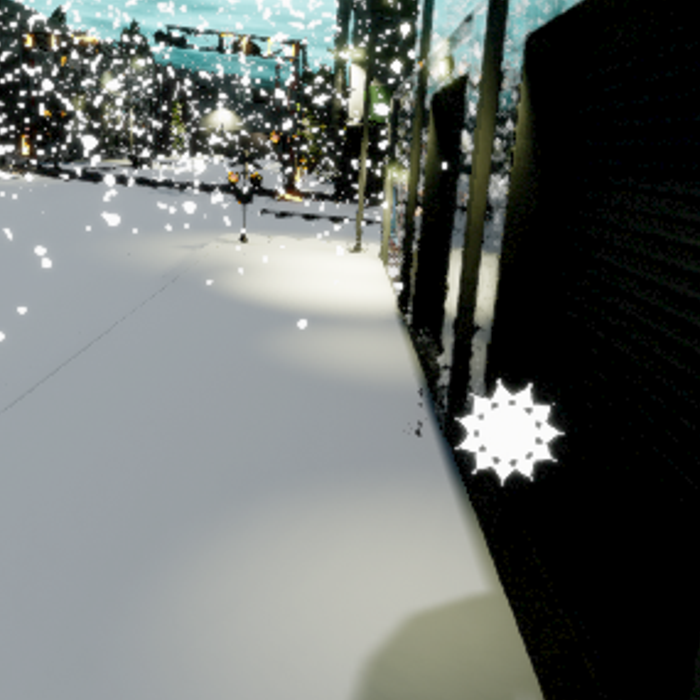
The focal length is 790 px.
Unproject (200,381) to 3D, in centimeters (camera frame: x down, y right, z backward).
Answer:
(46, -194, -1091)

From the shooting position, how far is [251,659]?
5.05 meters

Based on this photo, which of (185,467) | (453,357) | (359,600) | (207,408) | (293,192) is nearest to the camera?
(359,600)

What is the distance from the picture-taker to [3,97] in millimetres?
57412

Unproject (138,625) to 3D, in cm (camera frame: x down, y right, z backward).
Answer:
(184, -136, -539)

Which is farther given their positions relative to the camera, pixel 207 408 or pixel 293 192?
pixel 293 192

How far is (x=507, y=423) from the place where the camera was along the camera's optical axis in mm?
1269

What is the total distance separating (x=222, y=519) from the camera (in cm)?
695

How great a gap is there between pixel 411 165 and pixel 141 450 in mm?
9900

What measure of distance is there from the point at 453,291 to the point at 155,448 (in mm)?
3751

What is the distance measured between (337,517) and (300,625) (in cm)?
172

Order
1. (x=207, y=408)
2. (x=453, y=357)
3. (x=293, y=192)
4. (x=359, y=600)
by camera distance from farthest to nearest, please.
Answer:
(x=293, y=192)
(x=207, y=408)
(x=453, y=357)
(x=359, y=600)

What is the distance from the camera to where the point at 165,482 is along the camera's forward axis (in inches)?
302

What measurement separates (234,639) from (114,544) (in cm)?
167

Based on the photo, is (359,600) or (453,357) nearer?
(359,600)

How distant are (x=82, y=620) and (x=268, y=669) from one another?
1355 mm

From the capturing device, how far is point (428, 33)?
1570 centimetres

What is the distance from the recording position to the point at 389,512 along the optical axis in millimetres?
7246

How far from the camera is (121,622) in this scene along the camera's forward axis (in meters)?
5.41

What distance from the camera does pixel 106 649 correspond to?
16.8 feet

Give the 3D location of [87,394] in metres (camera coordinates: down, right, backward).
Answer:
(0.57, -3.15, -10.12)

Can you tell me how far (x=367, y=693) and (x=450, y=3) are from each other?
451 inches
